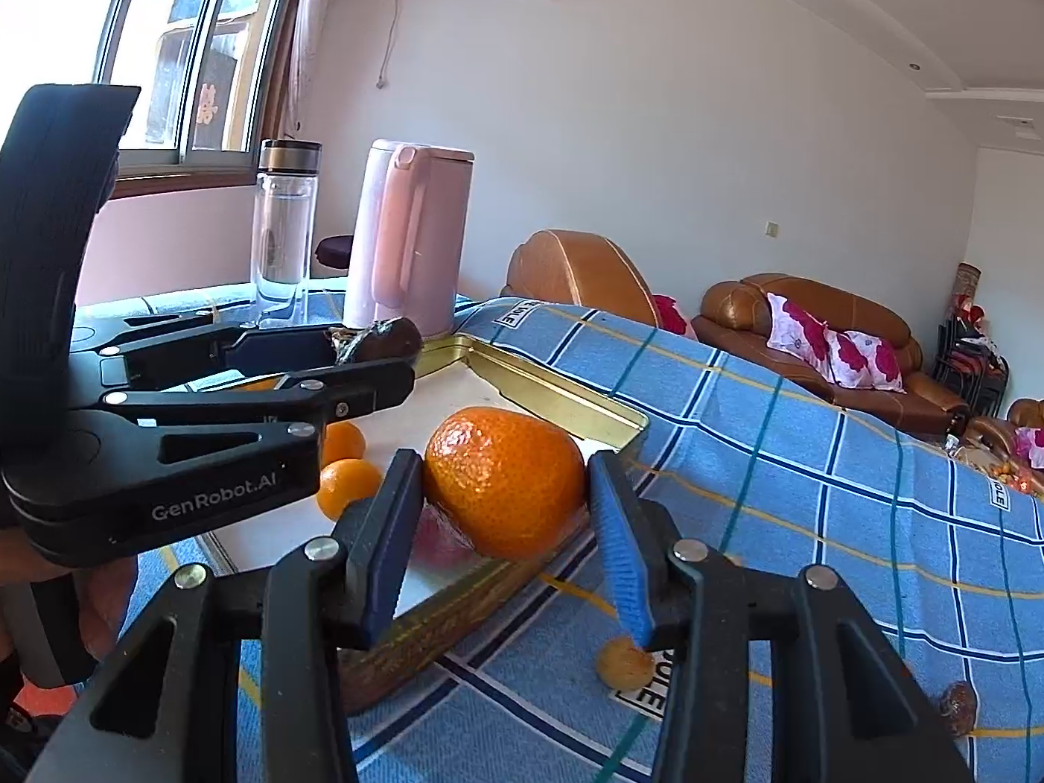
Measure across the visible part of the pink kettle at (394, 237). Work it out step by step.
True size ≈ 12.5 cm
Opposite edges: (354, 232), (461, 246)
Size in the image = √((461 - 354)² + (246 - 232)²) = 108 px
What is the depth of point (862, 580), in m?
0.219
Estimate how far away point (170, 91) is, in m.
1.224
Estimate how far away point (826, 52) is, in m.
2.096
